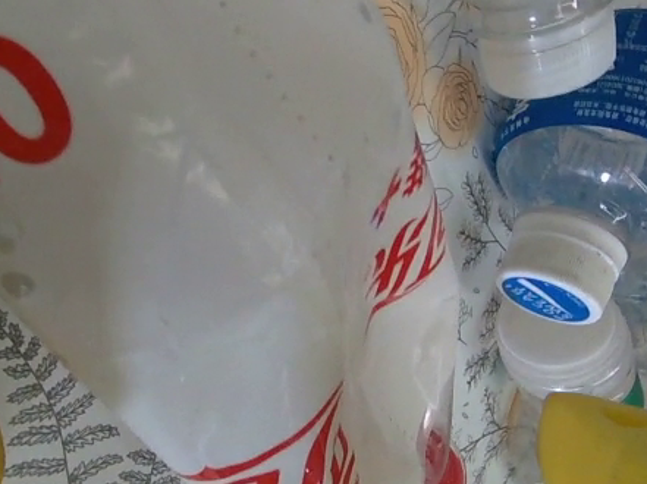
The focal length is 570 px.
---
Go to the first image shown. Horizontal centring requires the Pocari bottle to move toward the left.
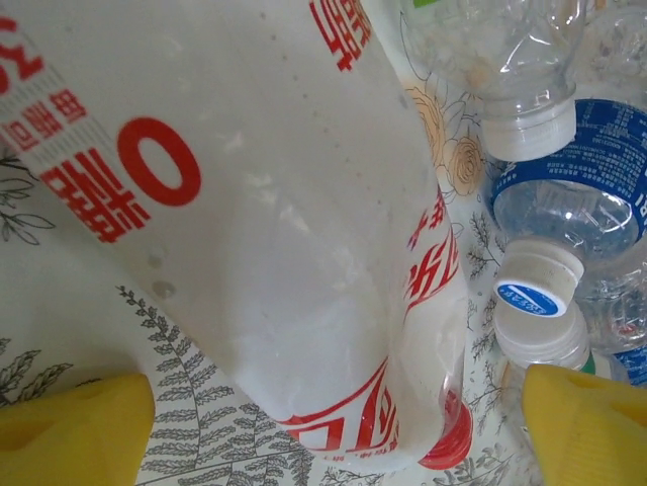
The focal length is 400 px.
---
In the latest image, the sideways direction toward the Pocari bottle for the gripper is right.
